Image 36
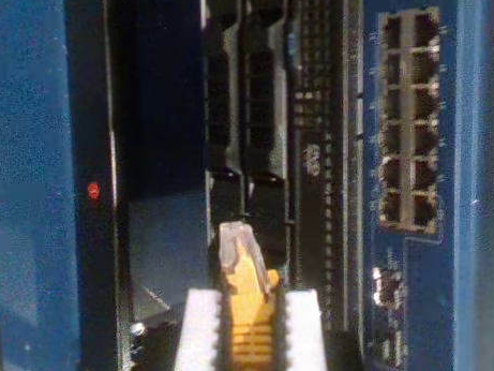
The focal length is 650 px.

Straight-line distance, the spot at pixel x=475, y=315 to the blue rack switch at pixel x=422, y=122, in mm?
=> 83 millimetres
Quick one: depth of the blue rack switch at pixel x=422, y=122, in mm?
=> 260 millimetres
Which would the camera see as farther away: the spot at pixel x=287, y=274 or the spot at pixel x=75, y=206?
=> The spot at pixel x=75, y=206
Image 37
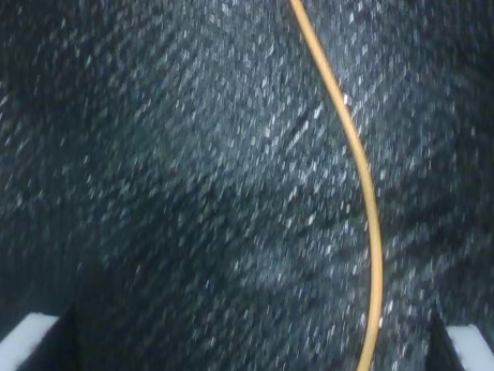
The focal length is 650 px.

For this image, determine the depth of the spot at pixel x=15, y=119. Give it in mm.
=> 387 millimetres
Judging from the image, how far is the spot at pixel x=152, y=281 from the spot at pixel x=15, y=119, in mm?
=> 126 millimetres
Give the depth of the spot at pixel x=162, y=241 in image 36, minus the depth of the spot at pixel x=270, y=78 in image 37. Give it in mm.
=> 83 millimetres
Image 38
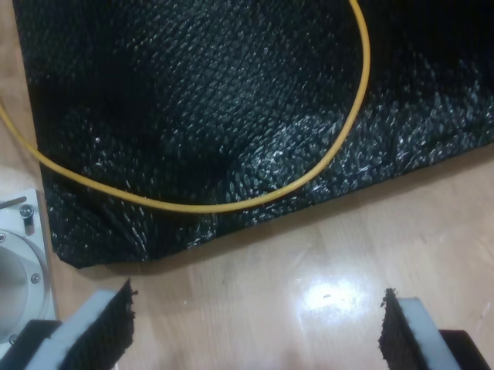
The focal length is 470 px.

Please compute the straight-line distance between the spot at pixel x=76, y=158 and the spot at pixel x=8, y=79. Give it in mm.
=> 177 millimetres
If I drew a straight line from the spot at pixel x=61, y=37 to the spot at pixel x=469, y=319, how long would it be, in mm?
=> 438 millimetres
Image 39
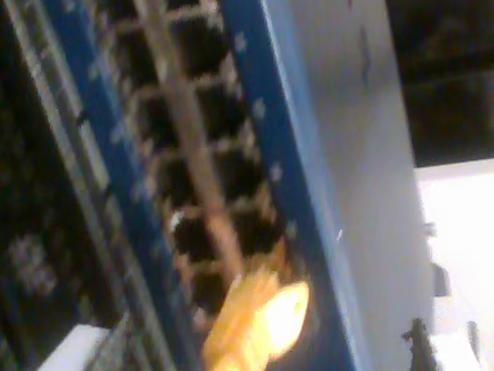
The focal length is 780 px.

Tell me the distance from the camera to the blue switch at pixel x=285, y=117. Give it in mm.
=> 156 millimetres
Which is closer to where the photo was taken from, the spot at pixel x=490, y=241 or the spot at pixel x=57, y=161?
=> The spot at pixel x=57, y=161
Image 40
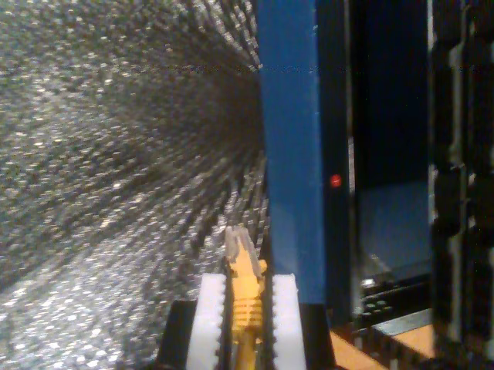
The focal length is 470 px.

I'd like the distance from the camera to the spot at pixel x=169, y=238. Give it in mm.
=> 335 millimetres
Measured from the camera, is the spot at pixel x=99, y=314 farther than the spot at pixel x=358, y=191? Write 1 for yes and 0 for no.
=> 0
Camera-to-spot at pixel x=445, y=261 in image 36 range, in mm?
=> 261 millimetres
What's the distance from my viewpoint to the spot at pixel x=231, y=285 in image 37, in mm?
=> 372 millimetres
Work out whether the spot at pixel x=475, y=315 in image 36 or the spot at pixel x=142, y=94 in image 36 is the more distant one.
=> The spot at pixel x=142, y=94 in image 36
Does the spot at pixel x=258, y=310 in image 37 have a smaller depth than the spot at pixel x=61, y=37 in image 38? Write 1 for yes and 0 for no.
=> 1
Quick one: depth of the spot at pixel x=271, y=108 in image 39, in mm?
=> 155 millimetres
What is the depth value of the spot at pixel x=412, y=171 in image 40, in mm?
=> 444 millimetres
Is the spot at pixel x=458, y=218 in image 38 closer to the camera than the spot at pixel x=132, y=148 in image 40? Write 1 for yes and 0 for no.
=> 0
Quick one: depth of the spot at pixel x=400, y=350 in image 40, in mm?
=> 393 millimetres
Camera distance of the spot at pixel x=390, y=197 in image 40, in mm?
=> 442 millimetres
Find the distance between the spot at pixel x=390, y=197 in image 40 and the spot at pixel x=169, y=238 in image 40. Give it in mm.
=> 217 millimetres
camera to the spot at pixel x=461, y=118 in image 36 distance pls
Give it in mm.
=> 250 millimetres
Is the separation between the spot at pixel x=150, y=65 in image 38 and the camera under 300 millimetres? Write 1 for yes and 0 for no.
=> 0
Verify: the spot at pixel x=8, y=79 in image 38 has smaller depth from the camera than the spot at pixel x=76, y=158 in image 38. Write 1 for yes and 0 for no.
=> 0
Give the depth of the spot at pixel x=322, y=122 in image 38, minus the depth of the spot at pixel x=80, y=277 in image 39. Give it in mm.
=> 230 millimetres
